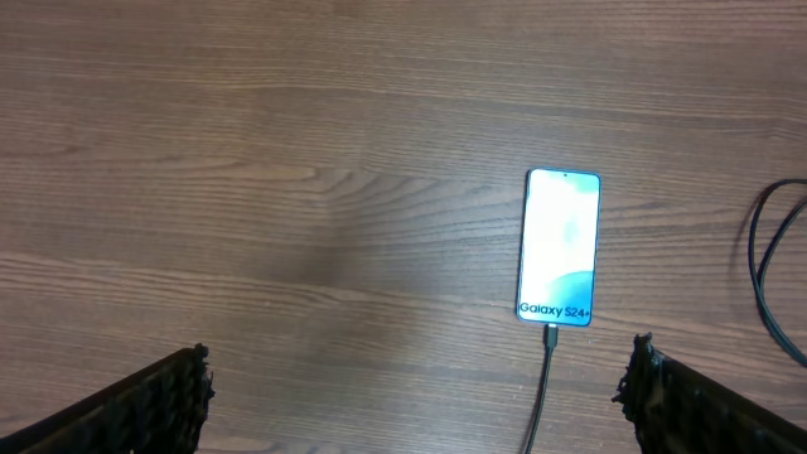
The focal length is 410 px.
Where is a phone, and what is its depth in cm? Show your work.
Pixel: (561, 203)
Edge pixels: (553, 323), (565, 170)
Apparent size = √((565 - 553)² + (323 - 170)²) = 153 px
Real size ≈ 15.6 cm
Distance = focal length · real size / apparent size = 410 · 15.6 / 153 = 41.8 cm
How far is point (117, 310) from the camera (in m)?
0.427
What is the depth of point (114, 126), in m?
0.442
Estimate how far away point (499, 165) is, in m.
0.433
